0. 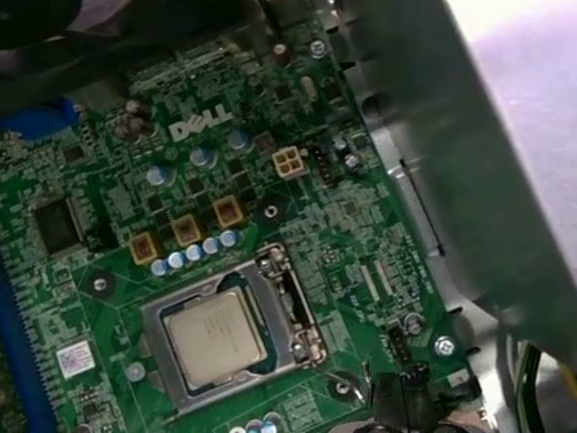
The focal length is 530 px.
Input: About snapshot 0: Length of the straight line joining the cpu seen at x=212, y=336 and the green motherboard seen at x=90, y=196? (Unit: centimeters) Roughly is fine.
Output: 8
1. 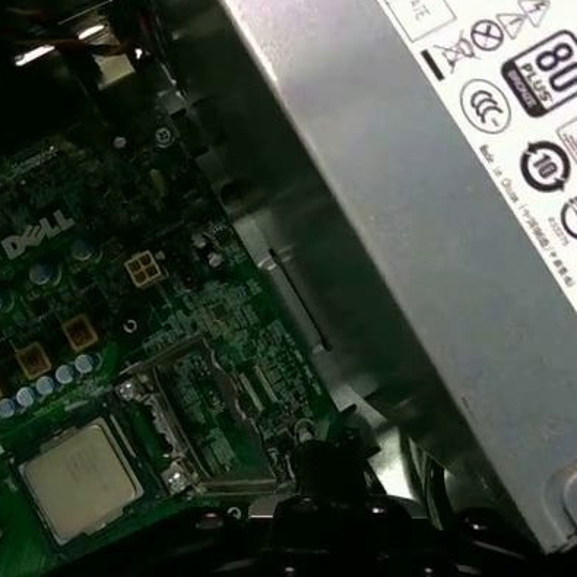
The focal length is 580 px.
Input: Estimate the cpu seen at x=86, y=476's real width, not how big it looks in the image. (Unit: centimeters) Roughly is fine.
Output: 3
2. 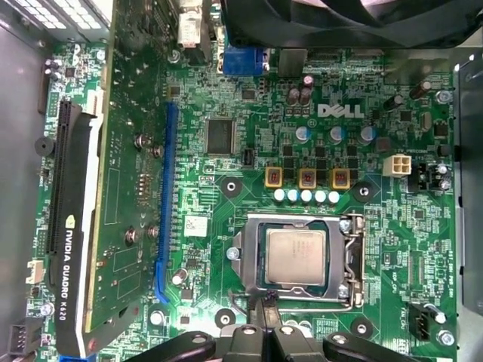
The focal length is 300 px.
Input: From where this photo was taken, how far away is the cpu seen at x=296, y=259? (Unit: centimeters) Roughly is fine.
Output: 16
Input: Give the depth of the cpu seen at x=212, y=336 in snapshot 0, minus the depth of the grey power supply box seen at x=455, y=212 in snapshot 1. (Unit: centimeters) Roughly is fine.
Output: 13
